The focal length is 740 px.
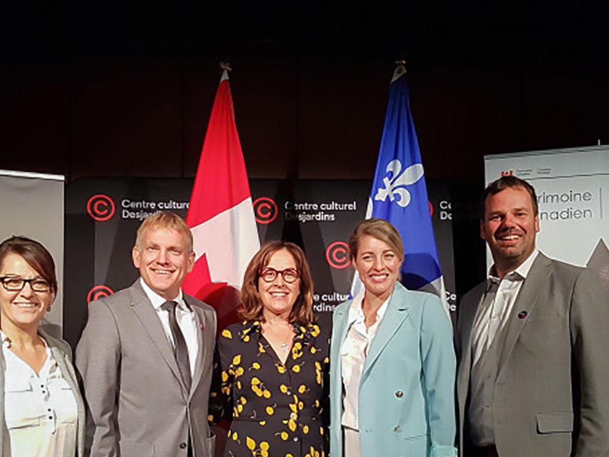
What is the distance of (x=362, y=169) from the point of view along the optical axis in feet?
17.1

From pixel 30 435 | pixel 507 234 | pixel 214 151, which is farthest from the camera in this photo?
pixel 214 151

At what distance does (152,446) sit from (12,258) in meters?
1.02

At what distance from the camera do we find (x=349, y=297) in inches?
195

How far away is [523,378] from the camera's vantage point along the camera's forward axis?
10.5ft

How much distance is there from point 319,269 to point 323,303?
225mm

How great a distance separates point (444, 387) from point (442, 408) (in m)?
0.09

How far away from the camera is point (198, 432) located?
3.38 meters

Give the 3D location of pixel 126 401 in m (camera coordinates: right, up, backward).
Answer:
(-0.79, -0.77, -3.28)

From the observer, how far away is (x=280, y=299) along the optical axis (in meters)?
3.47

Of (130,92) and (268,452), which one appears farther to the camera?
(130,92)

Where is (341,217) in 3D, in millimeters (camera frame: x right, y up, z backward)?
(249, 76, -5030)

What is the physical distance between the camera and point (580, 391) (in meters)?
3.18

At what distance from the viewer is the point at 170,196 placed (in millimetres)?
4995

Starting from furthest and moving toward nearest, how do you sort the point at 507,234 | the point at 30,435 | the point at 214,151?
the point at 214,151 > the point at 507,234 > the point at 30,435

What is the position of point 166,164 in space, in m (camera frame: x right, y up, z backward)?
(-0.96, 0.44, -5.16)

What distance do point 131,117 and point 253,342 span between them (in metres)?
2.36

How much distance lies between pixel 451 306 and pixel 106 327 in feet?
8.21

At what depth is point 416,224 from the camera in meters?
4.47

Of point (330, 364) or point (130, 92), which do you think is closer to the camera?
point (330, 364)

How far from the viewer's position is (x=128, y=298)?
11.2 ft

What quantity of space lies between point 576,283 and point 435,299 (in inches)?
24.6
